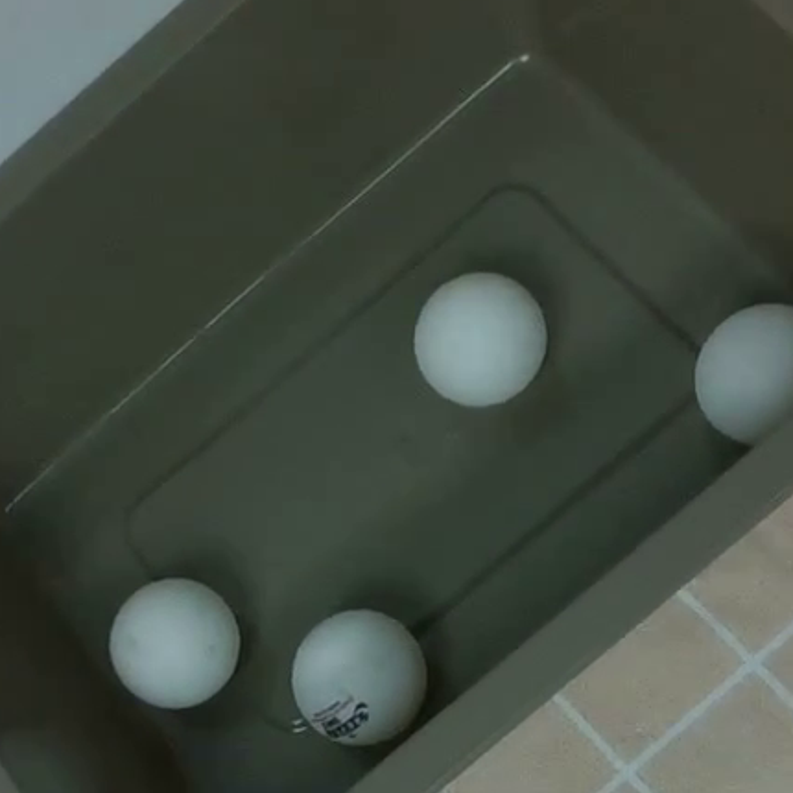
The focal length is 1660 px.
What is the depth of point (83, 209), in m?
0.498
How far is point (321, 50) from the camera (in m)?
0.511
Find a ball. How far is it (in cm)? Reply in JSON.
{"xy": [482, 316], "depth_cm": 49.8}
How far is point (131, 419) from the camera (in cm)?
56.2
